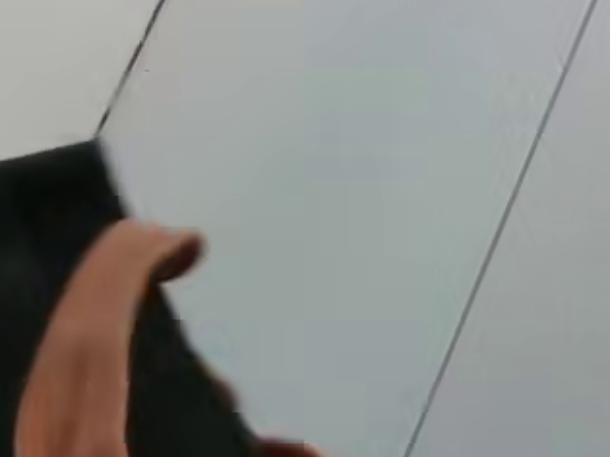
Question: How far into the scene is pixel x=341, y=219, counting from the camera?
Answer: Depth: 29.7 inches.

Question: How far into the scene is pixel x=130, y=138, counting from the camera?
Answer: Depth: 36.0 inches.

Question: How far into the scene is pixel x=475, y=72, counting from the camera?
Answer: Depth: 29.2 inches.

Question: How far into the scene is pixel x=512, y=12, counting from the camera?
Answer: Depth: 29.3 inches.

Question: How far into the scene is pixel x=399, y=320, counting from the camera?
Answer: Depth: 27.4 inches.

Question: How far into the scene is pixel x=423, y=175, counting from the camera?
Answer: Depth: 28.8 inches.

Question: Could you estimate how far pixel x=262, y=215 is from the camera?
Answer: It's about 31.4 inches away.

